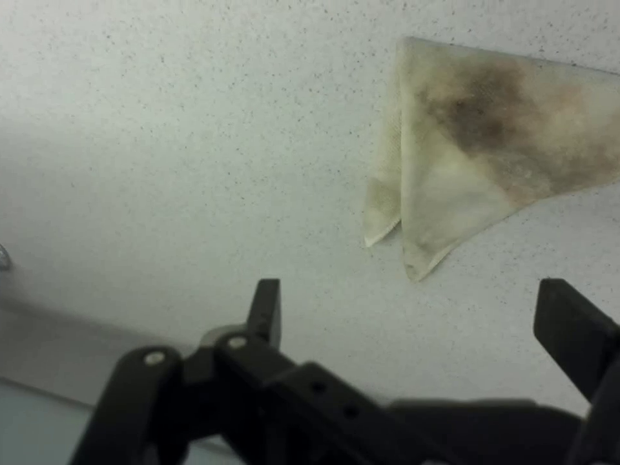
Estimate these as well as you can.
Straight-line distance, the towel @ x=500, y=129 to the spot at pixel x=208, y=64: 23.3 cm.
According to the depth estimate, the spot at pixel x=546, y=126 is 32.4 cm from the camera.
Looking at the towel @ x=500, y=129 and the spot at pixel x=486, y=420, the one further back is the towel @ x=500, y=129.
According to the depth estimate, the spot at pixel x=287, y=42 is 35.5 cm from the camera.
